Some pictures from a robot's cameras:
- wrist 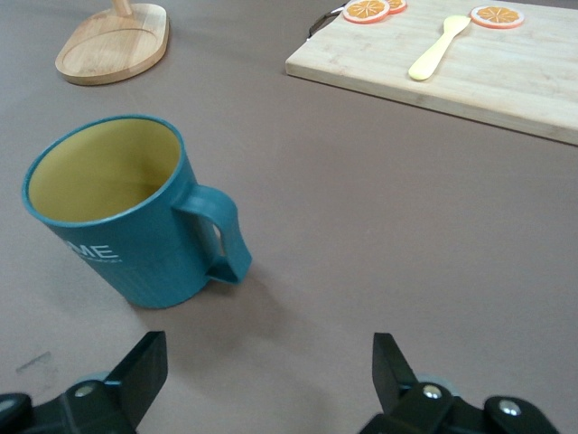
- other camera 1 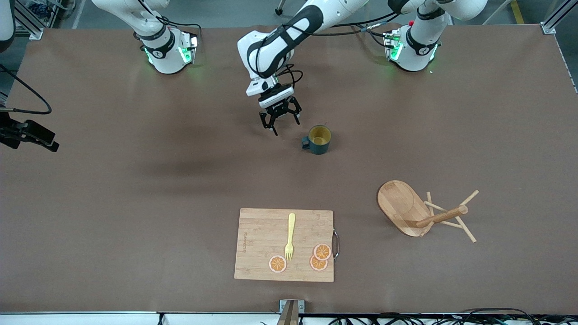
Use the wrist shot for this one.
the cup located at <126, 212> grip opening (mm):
78
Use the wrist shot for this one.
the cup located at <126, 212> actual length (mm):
128
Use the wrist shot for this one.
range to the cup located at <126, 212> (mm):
158
